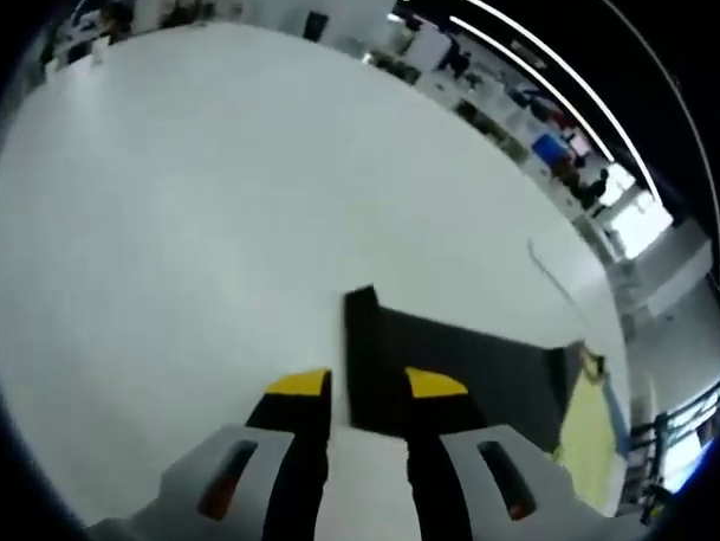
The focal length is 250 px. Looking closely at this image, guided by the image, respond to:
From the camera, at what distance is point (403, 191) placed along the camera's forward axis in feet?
0.91

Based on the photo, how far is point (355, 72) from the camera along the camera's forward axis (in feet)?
1.82

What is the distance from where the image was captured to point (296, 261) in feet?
0.57

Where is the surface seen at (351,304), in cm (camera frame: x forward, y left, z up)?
(16.9, 0.6, -2.3)

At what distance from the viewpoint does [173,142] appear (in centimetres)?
18.0

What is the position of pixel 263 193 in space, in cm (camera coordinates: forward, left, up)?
(19.3, 8.2, 6.4)

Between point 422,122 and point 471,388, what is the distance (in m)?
0.53

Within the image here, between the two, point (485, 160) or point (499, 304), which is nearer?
point (499, 304)

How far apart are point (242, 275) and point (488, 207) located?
1.231ft

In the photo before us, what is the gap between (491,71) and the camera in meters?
3.75

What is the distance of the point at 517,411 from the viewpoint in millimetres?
171

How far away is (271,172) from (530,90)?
658.4cm

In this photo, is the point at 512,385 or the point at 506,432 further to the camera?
the point at 512,385

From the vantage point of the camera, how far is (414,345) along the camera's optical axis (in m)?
0.17

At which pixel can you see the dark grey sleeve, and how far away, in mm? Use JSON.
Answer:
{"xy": [449, 365], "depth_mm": 172}

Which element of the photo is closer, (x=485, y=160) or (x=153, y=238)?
(x=153, y=238)

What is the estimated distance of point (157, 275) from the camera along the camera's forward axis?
4.84 inches

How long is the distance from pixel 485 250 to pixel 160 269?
1.090ft
